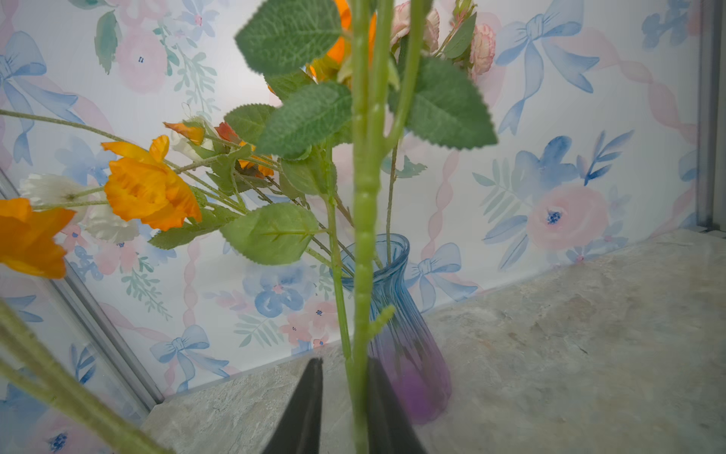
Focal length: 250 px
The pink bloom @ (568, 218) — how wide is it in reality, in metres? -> Approximately 0.145 metres.
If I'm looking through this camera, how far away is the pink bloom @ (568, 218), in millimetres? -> Approximately 483 millimetres.
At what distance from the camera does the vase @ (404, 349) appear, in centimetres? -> Approximately 32.1 centimetres.
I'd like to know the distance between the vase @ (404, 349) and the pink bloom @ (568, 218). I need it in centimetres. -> Approximately 41.8 centimetres.
